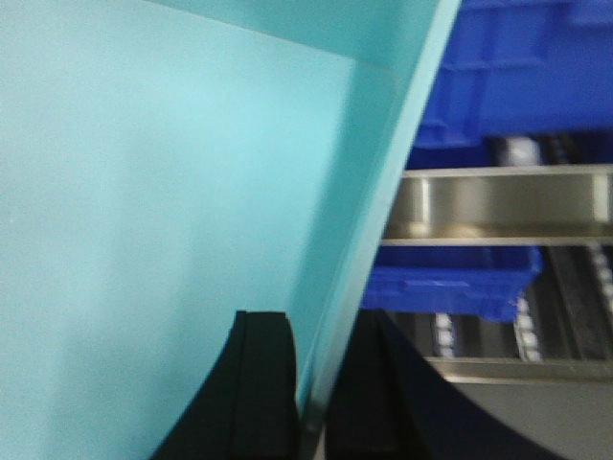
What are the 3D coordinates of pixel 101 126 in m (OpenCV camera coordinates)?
(-0.085, -0.037, 0.200)

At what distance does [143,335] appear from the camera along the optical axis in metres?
0.19

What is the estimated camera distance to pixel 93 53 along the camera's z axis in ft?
0.66

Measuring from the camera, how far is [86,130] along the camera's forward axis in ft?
0.66

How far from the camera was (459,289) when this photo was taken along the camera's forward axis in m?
0.77

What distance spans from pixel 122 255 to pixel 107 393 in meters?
0.06

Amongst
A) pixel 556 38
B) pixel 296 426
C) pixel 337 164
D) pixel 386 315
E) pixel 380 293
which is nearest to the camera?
pixel 296 426

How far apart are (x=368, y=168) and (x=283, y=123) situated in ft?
0.14

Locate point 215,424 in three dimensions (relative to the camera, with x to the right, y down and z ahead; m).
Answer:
(-0.014, 0.032, 0.073)

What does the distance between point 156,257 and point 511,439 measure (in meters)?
0.16

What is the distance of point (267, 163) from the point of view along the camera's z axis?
0.644ft

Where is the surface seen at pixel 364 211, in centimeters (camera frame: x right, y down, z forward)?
(1.4, -0.1, 11.3)

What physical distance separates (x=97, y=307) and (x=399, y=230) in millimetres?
338

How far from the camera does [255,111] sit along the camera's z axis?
19.9 cm

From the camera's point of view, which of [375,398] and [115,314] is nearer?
[375,398]

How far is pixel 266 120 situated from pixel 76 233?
0.306 ft

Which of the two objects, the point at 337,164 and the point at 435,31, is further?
the point at 337,164

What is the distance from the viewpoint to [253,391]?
81mm

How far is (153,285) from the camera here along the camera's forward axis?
0.20 meters

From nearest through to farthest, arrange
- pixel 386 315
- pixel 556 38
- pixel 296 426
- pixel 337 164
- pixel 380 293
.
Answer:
pixel 296 426 → pixel 386 315 → pixel 337 164 → pixel 556 38 → pixel 380 293

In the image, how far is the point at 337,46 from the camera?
18.6 centimetres

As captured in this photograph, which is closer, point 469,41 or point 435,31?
point 435,31

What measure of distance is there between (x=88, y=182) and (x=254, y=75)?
83mm
